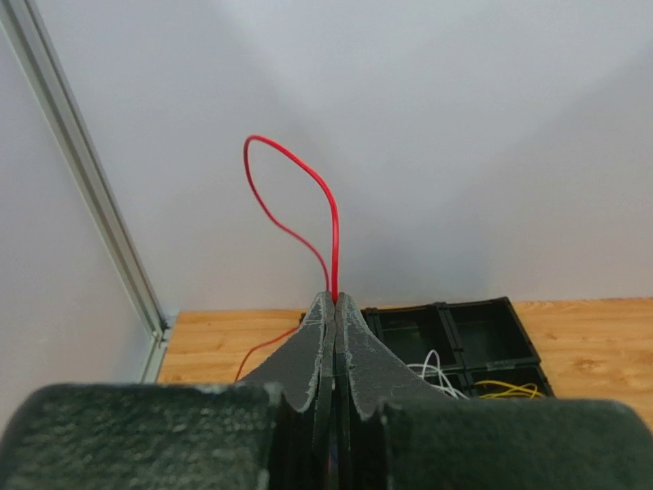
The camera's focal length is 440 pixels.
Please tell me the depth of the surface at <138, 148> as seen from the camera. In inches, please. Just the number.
25.4
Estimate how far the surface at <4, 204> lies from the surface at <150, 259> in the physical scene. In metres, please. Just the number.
0.293
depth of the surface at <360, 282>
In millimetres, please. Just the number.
823
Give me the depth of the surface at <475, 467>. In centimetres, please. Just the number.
2.9
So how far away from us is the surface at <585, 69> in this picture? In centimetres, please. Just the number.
57.3
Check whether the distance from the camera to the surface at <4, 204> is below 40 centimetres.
no
